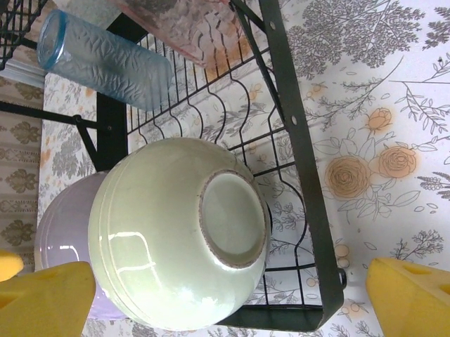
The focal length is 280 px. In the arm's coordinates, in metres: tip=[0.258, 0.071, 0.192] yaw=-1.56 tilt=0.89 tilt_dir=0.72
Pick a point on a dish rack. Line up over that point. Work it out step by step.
Dish rack: at (119, 122)
Where the gripper would land: (361, 240)
Offset right in the picture: about -0.316 m
Offset up in the picture: about 0.170 m
Picture right, in the arm's axes = (cos(yaw), sin(yaw)) = (cos(-1.56), sin(-1.56)) = (0.011, -1.000)
Picture up, in the arm's axes = (-sin(yaw), cos(yaw)) = (1.000, 0.011)
Move = offset right * picture right + offset up * picture up = -0.316 * (0.011, -1.000) + 0.170 * (1.000, 0.011) = (0.167, 0.318) m
New position = tip + move = (0.258, 0.071) + (0.167, 0.318) = (0.425, 0.389) m
Distance to move = sqrt(0.167^2 + 0.318^2) = 0.359 m
Lined up to begin with (within 0.02 m)? 0.359 >= 0.02, so no
